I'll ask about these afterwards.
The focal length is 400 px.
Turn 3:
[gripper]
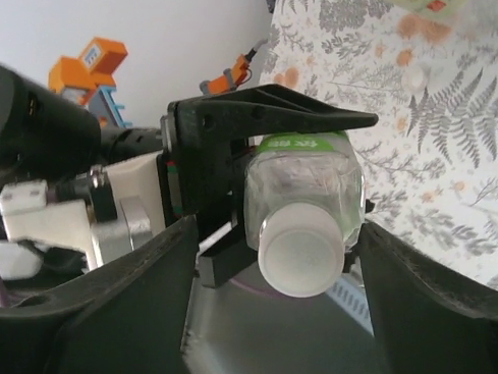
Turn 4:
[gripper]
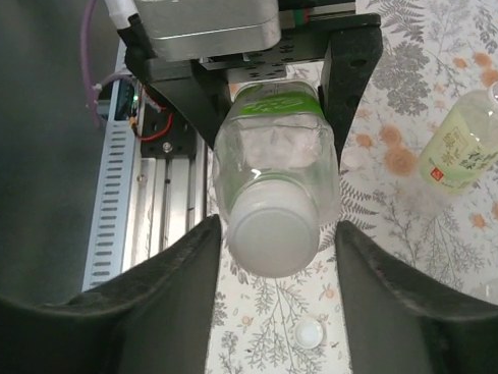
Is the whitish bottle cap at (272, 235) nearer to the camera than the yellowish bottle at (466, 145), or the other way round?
the whitish bottle cap
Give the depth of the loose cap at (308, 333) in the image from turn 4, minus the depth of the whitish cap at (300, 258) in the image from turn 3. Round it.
28 centimetres
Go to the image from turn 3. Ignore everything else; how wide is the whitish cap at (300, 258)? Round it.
approx. 3 centimetres
